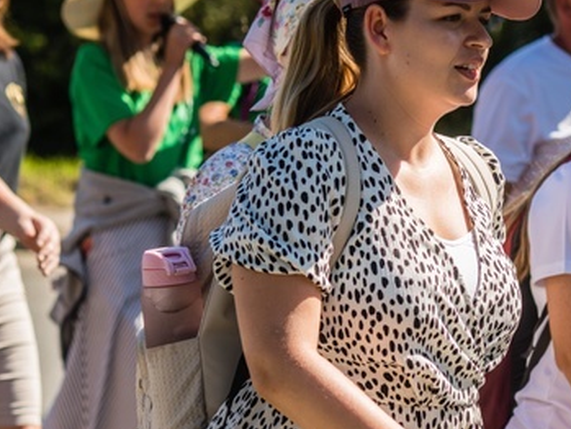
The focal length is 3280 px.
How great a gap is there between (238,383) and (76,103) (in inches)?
228

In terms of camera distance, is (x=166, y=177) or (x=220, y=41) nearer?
(x=166, y=177)

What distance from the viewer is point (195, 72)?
12045mm

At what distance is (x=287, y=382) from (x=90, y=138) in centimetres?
614

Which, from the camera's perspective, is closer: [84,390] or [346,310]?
[346,310]

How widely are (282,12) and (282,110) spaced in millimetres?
1621

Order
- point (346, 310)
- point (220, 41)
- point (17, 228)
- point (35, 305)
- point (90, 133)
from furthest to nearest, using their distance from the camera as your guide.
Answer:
point (220, 41)
point (35, 305)
point (90, 133)
point (17, 228)
point (346, 310)

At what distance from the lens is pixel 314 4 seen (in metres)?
5.98

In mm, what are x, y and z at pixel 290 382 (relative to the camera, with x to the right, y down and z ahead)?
(8, 266, 5206)

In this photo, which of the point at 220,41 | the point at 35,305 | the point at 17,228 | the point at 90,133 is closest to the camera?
the point at 17,228

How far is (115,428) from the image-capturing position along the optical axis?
36.3 feet

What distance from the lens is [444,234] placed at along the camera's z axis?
5.78m

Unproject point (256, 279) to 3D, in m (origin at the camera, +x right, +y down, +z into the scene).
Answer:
(-0.05, 0.10, 5.31)

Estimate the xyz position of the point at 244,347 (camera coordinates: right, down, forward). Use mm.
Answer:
(-66, 216, 5330)

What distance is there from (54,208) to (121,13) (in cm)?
1330

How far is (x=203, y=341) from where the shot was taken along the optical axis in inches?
226

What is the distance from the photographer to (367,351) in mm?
5475

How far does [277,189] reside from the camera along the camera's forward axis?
17.6 ft

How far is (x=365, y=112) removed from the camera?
18.9 feet

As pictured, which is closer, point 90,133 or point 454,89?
point 454,89

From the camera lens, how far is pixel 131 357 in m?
11.1

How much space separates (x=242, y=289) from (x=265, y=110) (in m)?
2.05

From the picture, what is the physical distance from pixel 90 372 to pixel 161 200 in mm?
639
